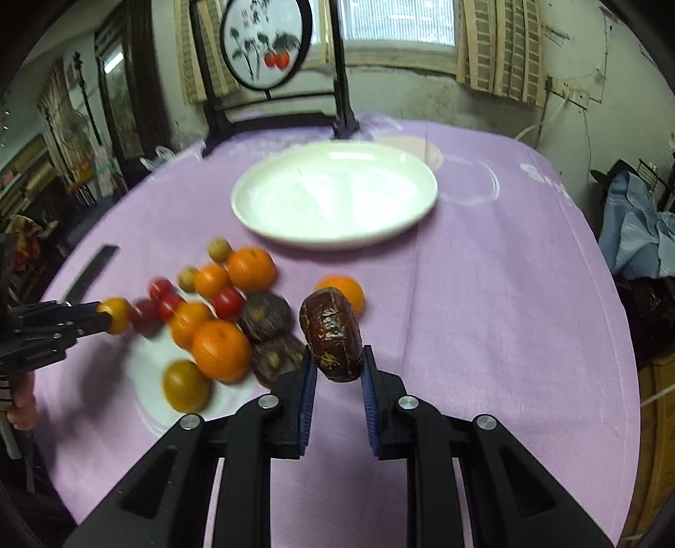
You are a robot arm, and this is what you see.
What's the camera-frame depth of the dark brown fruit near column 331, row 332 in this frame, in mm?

Approximately 97 mm.

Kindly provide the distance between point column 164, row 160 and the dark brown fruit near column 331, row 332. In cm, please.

Approximately 142.4 cm.

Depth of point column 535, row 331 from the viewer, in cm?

Approximately 17.8 cm.

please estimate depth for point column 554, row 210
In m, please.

Approximately 0.279 m.

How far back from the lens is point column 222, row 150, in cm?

Approximately 52.6 cm.

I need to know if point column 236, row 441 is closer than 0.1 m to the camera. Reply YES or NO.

YES.

